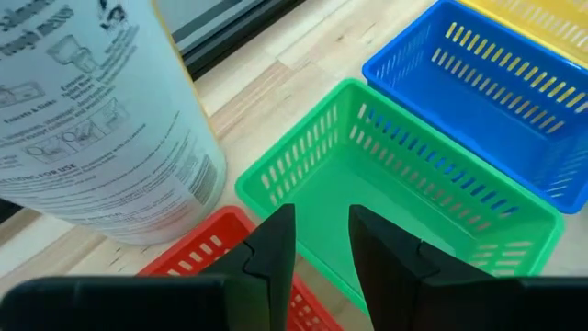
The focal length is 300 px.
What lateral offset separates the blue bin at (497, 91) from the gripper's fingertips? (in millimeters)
161 mm to the right

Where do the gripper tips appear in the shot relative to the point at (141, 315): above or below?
above

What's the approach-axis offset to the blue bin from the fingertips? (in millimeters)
163 mm

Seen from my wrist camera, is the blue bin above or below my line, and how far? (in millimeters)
31 mm up

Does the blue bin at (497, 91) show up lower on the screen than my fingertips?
no

